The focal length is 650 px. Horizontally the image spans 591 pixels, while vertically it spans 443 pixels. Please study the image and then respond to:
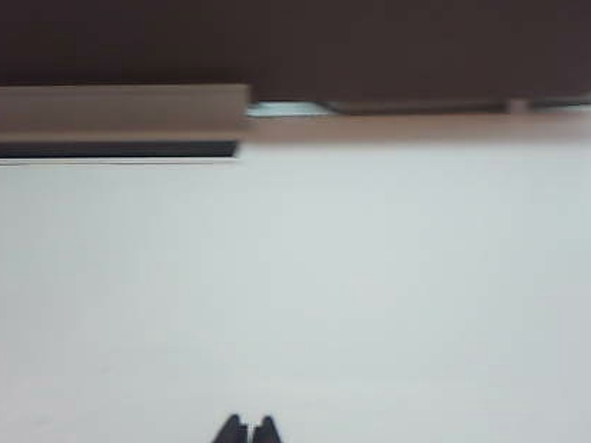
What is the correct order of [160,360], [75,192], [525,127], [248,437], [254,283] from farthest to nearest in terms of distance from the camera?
1. [525,127]
2. [75,192]
3. [254,283]
4. [160,360]
5. [248,437]

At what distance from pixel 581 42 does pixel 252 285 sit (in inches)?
20.25

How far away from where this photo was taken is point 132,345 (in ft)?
1.343

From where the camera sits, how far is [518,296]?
0.433 metres

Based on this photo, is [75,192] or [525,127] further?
[525,127]

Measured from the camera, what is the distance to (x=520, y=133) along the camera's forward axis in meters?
0.711

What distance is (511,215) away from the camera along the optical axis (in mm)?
538

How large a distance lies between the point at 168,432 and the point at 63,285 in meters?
0.181

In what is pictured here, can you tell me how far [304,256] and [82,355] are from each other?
17.2cm

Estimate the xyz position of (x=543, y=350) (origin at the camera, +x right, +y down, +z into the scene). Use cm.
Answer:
(14.5, 7.5, 38.1)

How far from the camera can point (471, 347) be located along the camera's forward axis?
388mm

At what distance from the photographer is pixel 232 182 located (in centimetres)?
63.1

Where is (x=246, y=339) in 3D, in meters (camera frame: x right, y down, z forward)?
(-0.030, 0.073, 0.407)

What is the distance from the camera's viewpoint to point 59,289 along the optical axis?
47.2cm

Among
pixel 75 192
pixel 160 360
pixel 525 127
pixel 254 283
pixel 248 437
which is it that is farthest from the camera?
pixel 525 127

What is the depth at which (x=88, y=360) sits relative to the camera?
0.397 metres

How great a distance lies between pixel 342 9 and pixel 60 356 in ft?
1.643

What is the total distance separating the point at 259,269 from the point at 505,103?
0.449m

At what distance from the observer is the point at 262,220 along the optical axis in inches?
21.71

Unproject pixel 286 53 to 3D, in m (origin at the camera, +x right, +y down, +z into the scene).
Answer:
(-0.010, -0.198, 0.758)

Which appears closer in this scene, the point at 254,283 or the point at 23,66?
the point at 254,283

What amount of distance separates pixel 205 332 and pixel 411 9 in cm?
47.8

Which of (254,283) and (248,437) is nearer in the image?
(248,437)
